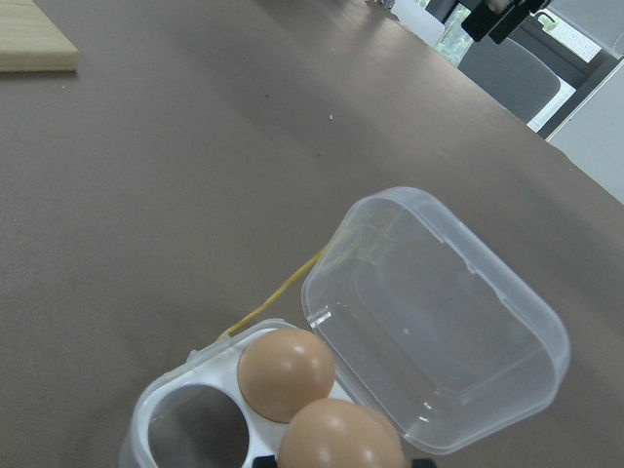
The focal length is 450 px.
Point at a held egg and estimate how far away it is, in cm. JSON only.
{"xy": [341, 433], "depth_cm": 14.6}
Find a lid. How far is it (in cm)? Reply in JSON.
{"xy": [439, 312], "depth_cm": 21.9}
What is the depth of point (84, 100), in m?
0.34
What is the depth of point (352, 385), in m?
0.23
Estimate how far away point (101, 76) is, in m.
0.37
